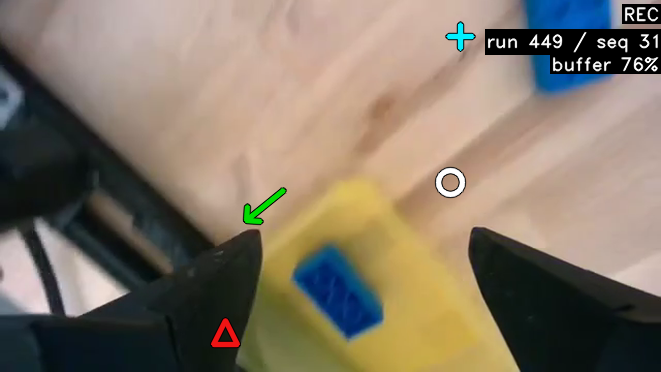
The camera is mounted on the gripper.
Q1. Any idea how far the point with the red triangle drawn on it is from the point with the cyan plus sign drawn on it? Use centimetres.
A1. Somewhere around 19cm.

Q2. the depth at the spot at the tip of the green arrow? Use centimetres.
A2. 25cm, roughly.

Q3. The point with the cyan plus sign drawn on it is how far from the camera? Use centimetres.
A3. About 19cm.

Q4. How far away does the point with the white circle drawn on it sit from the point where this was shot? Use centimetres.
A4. Maybe 22cm.

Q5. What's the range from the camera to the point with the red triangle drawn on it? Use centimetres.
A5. Depth: 8cm.

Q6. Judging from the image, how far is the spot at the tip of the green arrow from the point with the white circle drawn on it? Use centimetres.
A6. approx 15cm

